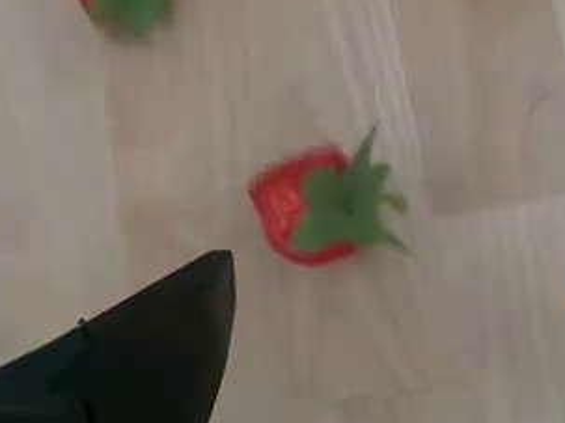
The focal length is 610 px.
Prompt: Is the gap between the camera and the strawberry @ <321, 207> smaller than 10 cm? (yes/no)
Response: No.

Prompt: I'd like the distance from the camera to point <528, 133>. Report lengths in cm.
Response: About 16.8 cm.

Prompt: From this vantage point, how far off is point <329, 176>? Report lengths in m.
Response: About 0.168 m.

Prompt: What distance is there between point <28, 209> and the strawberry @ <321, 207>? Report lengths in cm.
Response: About 9.6 cm.

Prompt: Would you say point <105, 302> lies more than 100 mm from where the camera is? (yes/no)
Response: Yes.

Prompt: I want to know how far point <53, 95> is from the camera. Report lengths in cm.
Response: About 19.8 cm.

